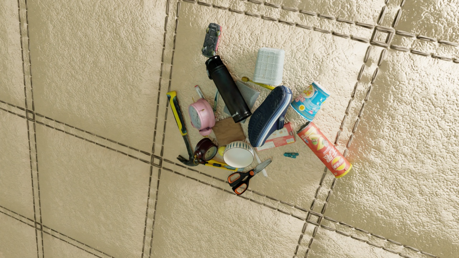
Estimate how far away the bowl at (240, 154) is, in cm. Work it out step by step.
Opposite edges: (223, 154), (254, 154)
Real span across the line of sight: about 11.8 cm
Span in pixels = 254 - 223 = 31 px
Focal length: about 330 px
Distance from the camera = focal length * real span / span in pixels = 330 * 11.8 / 31 = 125.6 cm
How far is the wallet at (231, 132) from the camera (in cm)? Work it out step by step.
Opposite edges: (215, 135), (241, 127)
Real span across the line of sight: about 10.7 cm
Span in pixels = sqrt((241 - 215)^2 + (135 - 127)^2) = 27 px
Distance from the camera = focal length * real span / span in pixels = 330 * 10.7 / 27 = 130.8 cm
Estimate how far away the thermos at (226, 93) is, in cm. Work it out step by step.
Opposite edges: (209, 58), (244, 119)
Real span across the line of sight: about 25.2 cm
Span in pixels = sqrt((244 - 209)^2 + (119 - 58)^2) = 70 px
Distance from the camera = focal length * real span / span in pixels = 330 * 25.2 / 70 = 118.8 cm
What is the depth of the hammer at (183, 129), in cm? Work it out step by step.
Opposite edges: (167, 92), (191, 166)
Real span across the line of sight: about 31.5 cm
Span in pixels = sqrt((191 - 167)^2 + (166 - 92)^2) = 78 px
Distance from the camera = focal length * real span / span in pixels = 330 * 31.5 / 78 = 133.3 cm
